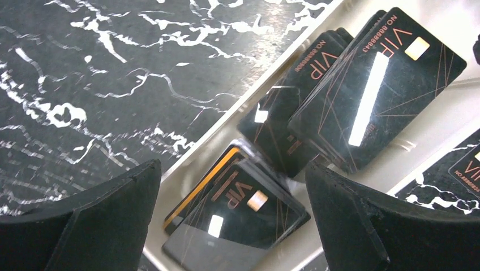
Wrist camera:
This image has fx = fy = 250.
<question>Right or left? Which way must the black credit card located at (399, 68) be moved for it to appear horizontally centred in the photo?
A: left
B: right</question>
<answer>A</answer>
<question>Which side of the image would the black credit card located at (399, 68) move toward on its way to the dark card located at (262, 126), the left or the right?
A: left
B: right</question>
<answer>A</answer>
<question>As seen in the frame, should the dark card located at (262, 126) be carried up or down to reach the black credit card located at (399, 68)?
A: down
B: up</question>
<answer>B</answer>
